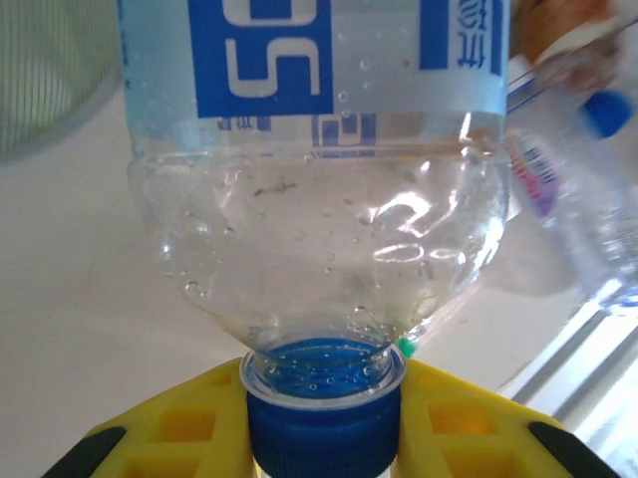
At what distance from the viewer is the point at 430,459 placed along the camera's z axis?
0.055 metres

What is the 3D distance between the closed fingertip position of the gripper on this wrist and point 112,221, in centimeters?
19.1

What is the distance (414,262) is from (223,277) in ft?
0.107

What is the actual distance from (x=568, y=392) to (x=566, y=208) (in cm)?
12.9

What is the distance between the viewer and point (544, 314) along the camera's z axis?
0.277 metres

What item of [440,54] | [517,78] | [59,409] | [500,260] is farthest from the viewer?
[500,260]

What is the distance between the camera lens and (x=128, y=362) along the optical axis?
0.738 ft

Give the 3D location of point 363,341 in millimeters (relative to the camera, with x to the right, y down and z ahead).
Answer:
(8, 18, 68)

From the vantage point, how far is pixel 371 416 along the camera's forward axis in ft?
0.218

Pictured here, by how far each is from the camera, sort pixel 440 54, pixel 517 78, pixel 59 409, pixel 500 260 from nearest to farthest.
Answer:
1. pixel 440 54
2. pixel 59 409
3. pixel 517 78
4. pixel 500 260

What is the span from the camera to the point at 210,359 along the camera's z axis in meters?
0.233

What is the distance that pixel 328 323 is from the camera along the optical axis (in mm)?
67

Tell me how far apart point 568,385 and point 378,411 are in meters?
0.274

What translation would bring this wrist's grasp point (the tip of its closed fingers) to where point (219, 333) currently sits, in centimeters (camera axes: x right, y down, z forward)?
(-6.2, 2.2, 14.2)

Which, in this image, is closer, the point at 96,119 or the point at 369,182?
the point at 369,182

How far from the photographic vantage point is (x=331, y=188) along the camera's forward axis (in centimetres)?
6.3

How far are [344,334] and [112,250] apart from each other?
0.206 metres

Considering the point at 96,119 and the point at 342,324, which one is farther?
the point at 96,119

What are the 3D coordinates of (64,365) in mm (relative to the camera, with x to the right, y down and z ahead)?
(-144, 72, 219)

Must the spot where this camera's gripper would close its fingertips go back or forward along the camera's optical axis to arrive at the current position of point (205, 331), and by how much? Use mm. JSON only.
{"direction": "forward", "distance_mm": 141}

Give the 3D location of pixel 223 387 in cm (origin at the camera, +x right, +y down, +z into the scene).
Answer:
(-1.9, 3.0, 7.8)

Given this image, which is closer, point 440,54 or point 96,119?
point 440,54

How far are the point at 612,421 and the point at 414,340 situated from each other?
0.527 feet

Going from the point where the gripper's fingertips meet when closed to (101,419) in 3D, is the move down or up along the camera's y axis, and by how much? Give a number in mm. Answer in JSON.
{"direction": "down", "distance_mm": 68}

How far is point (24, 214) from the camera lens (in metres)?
0.223

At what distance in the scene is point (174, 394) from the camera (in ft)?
0.247
